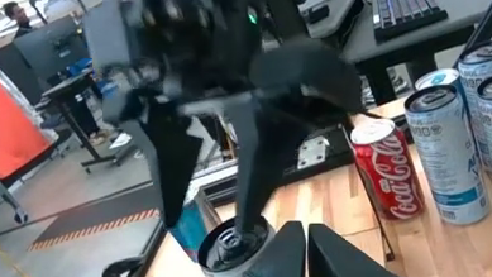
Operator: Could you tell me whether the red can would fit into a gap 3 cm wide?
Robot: no
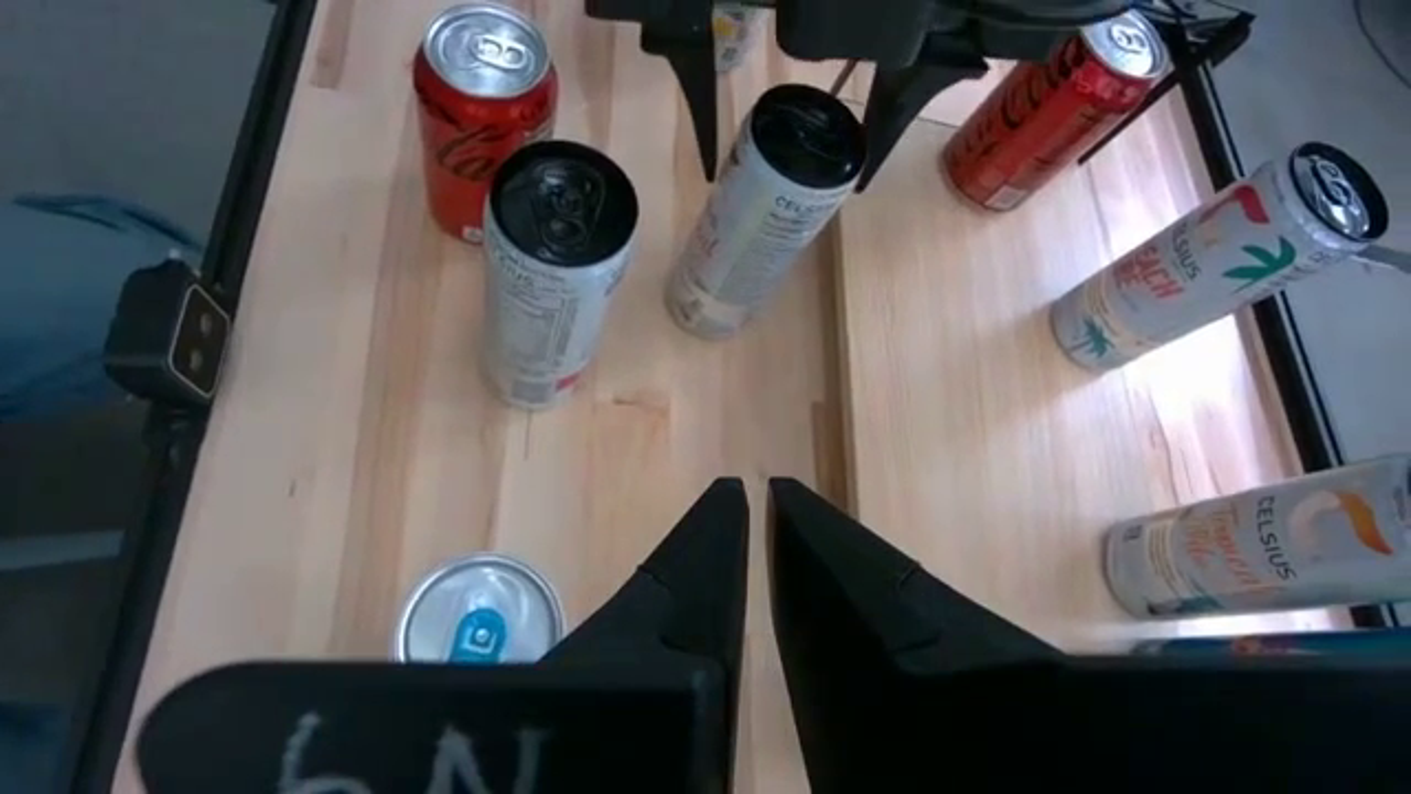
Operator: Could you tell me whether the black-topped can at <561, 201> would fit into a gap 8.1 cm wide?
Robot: yes
